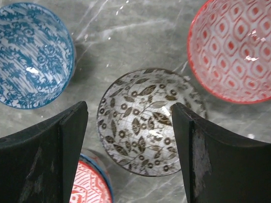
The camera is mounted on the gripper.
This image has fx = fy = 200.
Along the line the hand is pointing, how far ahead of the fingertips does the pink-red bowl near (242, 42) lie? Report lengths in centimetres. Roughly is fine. 10 centimeters.
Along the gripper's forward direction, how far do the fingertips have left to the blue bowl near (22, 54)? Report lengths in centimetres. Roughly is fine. 11 centimeters.
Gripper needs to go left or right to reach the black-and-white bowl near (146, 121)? Right.
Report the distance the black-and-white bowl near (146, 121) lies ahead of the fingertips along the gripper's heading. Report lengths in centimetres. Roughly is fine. 4 centimeters.
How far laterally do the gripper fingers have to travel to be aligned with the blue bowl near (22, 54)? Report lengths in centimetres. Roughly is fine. Left by 15 centimeters.
